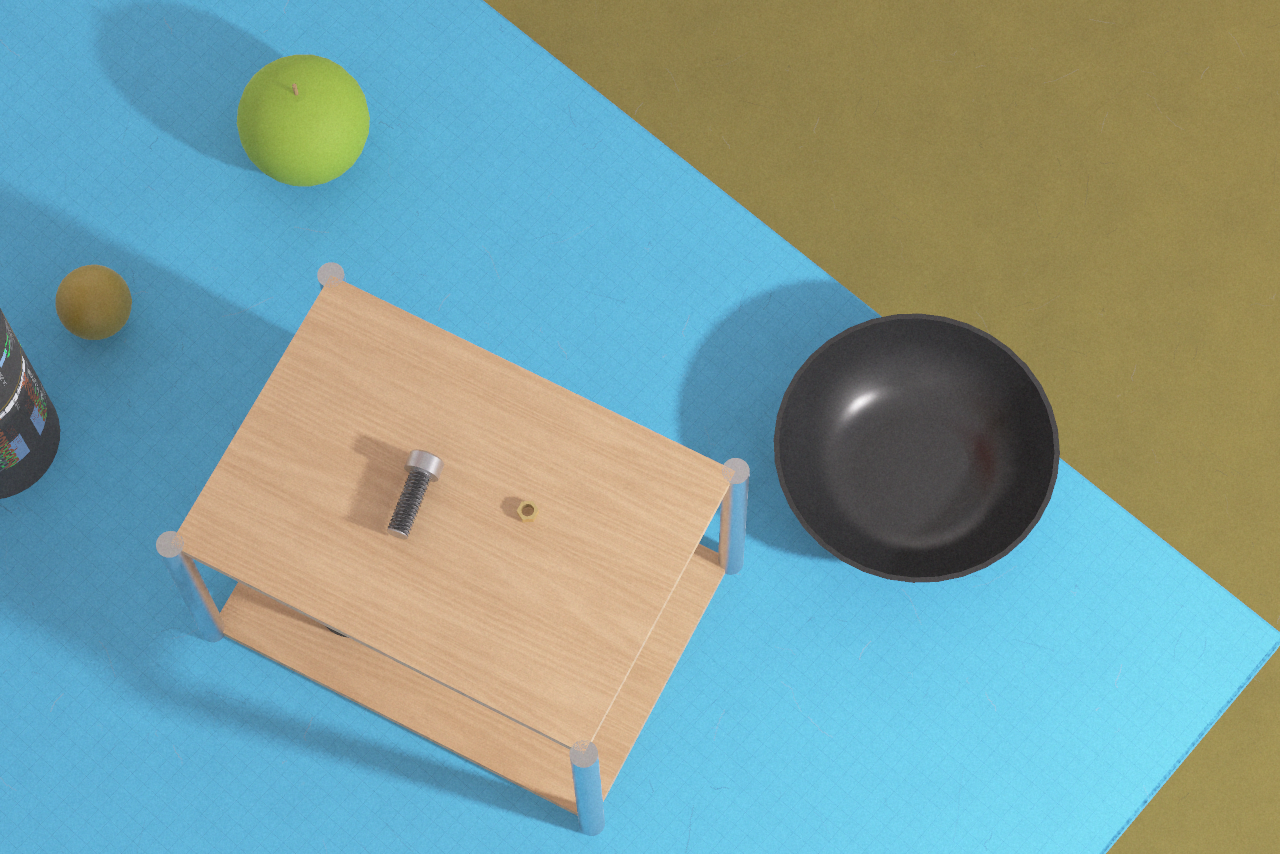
### Please report the distance between the lens and the bowl located at column 916, row 448.
[1] 1.10 metres
[2] 1.73 metres
2

### Give me the depth of the ball located at column 93, row 302.
[1] 1.73 metres
[2] 3.79 metres
1

### Estimate the distance between the camera and the nut located at column 525, row 505.
[1] 0.36 metres
[2] 0.75 metres
[3] 0.17 metres
[4] 1.56 metres
4

### How far away from the viewer does the spot at pixel column 287, row 457 sit?
[1] 0.73 metres
[2] 1.58 metres
2

### Which is further off, the spot at pixel column 942, row 739 or the spot at pixel column 1067, row 460?
[1] the spot at pixel column 1067, row 460
[2] the spot at pixel column 942, row 739
1

### dist the bowl located at column 916, row 448 to the bolt located at column 414, row 490?
[1] 0.58 metres
[2] 1.83 metres
[3] 0.32 metres
[4] 1.03 metres
3

